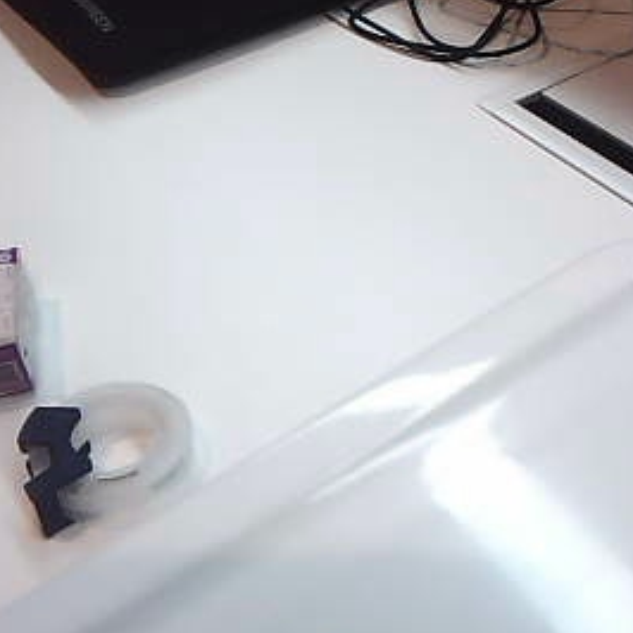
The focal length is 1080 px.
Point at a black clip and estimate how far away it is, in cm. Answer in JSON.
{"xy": [46, 431], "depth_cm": 33.4}
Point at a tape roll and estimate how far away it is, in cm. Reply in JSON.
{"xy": [136, 424], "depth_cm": 33.8}
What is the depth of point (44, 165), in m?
0.478
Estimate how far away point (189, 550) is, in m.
0.313
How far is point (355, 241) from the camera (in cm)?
42.0
